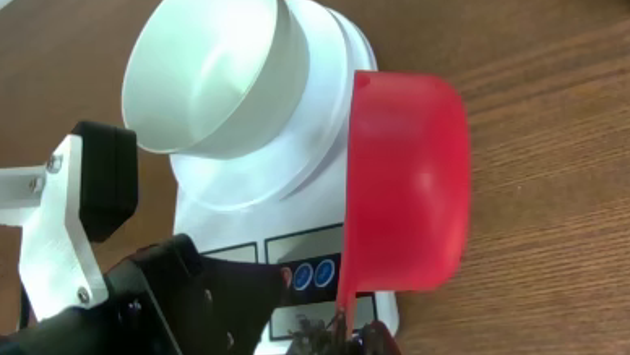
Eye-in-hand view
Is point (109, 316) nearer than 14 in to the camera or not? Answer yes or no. Yes
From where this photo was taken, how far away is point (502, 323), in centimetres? 23.7 cm
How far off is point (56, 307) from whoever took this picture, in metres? 0.217 m
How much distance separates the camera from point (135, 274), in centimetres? 19.2 cm
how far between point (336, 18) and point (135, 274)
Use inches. 7.6 in
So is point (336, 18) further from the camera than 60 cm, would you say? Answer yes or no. No
